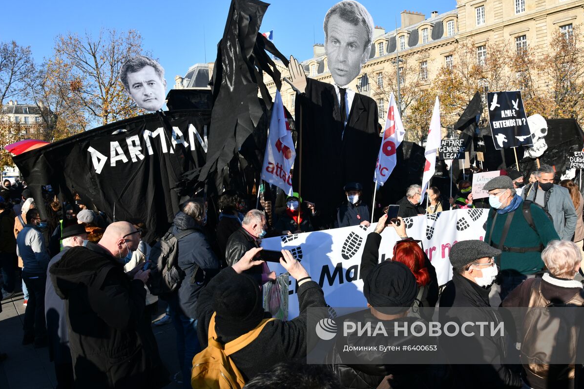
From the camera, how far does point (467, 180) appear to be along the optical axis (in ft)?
37.5

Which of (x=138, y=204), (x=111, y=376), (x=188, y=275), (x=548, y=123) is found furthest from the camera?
(x=548, y=123)

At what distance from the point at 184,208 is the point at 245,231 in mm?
875

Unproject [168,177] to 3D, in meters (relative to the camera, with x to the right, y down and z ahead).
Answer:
(-1.84, -0.26, 7.30)

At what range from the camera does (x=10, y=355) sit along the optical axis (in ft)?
20.4

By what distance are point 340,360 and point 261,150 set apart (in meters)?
5.14

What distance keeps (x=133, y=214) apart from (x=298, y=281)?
193 inches

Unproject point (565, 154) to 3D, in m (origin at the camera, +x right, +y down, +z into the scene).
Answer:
(6.93, -1.00, 12.09)

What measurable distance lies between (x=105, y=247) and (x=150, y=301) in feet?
17.8

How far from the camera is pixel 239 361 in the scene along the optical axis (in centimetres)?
239

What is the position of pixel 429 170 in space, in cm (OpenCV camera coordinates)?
(208, -37, 729)

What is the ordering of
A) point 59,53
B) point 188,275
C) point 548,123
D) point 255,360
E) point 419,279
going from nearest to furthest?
point 255,360
point 419,279
point 188,275
point 548,123
point 59,53

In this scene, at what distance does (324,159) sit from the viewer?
25.8 ft

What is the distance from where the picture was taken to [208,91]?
8641 mm

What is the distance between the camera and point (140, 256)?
327cm

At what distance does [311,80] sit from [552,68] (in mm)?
31065

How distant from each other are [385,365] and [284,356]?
50cm

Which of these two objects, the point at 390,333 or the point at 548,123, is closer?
the point at 390,333

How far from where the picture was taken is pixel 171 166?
730 cm

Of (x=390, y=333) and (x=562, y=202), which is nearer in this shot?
(x=390, y=333)

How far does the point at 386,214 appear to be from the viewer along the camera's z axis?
488cm

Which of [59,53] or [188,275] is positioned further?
[59,53]

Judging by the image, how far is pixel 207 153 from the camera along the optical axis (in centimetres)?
623
